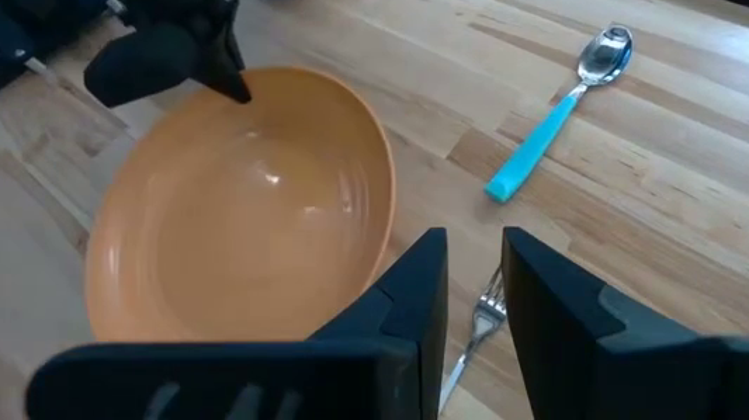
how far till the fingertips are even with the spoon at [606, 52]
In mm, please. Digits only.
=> 312
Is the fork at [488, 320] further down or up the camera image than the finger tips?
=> down
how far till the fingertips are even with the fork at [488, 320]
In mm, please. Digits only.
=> 161
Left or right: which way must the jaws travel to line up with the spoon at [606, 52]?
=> right
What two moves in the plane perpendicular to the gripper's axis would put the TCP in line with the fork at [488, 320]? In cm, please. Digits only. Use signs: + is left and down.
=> (-2.6, 15.2)
